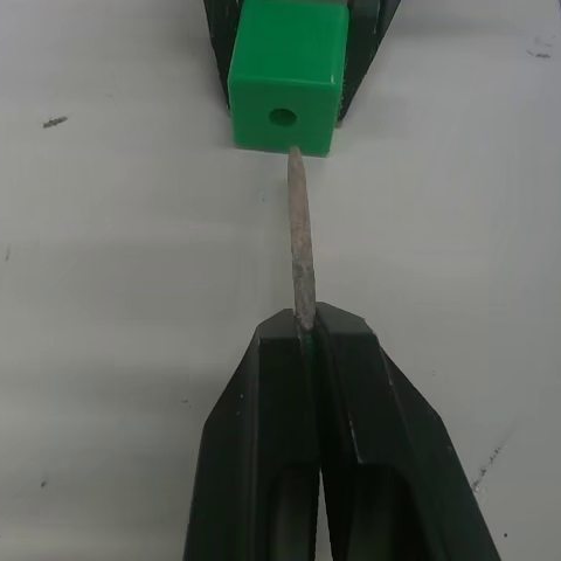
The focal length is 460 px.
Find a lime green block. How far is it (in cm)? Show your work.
Position in the image: (289, 53)
Edges: (230, 69), (342, 81)
Apparent size = √((342 - 230)² + (81 - 69)²) = 113 px
Physical size ≈ 2.7 cm
Depth = focal length × physical size / apparent size = 460 × 2.7 / 113 = 11.0 cm
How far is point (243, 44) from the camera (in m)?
0.114
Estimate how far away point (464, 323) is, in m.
0.114
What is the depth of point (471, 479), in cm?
10.1
